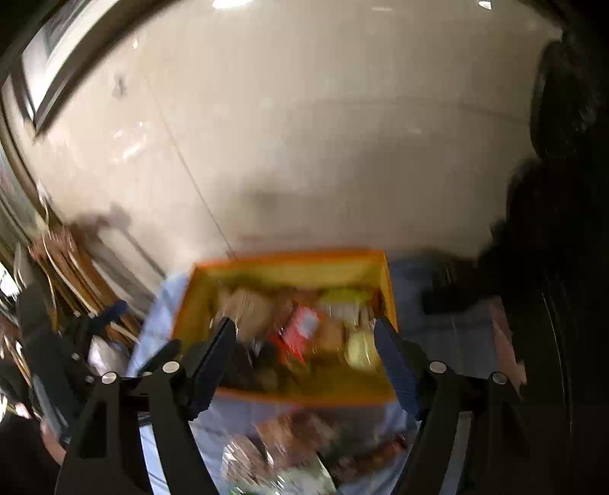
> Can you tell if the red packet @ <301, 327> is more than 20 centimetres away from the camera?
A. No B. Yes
B
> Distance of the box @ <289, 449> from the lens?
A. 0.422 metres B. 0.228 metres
B
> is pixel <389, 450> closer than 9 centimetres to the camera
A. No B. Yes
A
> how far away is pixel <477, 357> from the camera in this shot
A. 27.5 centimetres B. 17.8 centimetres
A
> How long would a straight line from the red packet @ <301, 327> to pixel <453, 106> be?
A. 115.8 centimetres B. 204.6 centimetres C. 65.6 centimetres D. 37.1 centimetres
D
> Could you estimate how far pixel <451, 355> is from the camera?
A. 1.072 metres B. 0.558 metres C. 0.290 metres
C
